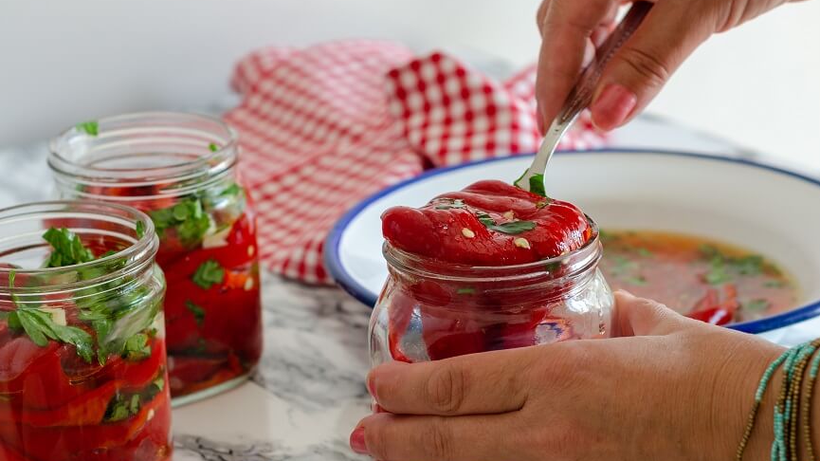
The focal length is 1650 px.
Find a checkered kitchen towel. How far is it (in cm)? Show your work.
Position in the image: (364, 134)
Opposite edges: (239, 166), (533, 87)
Size in the image = sqrt((533 - 239)**2 + (166 - 87)**2) = 304 px
Physical size ~ 17.3 cm
Distance = focal length * physical size / size in the image = 1650 * 17.3 / 304 = 93.9 cm
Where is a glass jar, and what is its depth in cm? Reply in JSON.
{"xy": [61, 354], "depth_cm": 57.8}
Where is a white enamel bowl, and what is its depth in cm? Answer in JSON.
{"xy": [665, 203], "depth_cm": 84.2}
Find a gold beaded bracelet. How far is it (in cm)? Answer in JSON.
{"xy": [791, 452], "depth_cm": 52.9}
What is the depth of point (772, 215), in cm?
81.1
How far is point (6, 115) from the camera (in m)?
0.993
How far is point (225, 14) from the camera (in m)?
1.078
